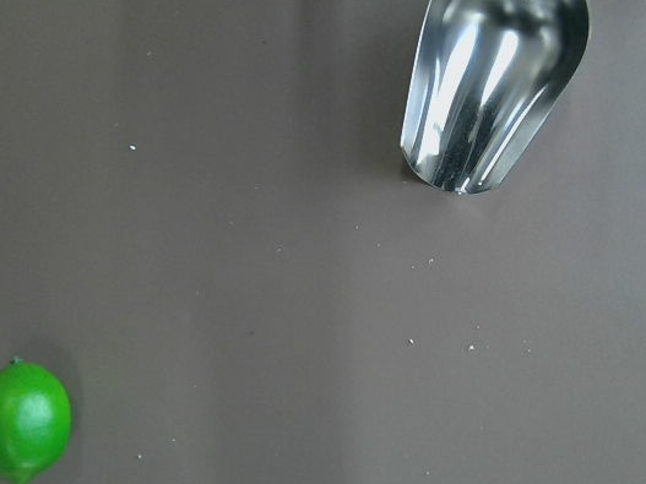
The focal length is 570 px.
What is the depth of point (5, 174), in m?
0.381
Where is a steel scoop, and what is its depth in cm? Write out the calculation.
Pixel: (505, 28)
Opposite edges: (417, 52), (563, 89)
Span in the image = sqrt((563 - 417)^2 + (89 - 52)^2) = 151 px
Actual span: about 9.1 cm
Depth = focal length * actual span / span in the image = 570 * 9.1 / 151 = 34.4 cm
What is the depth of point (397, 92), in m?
0.375
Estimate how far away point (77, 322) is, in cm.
38.0
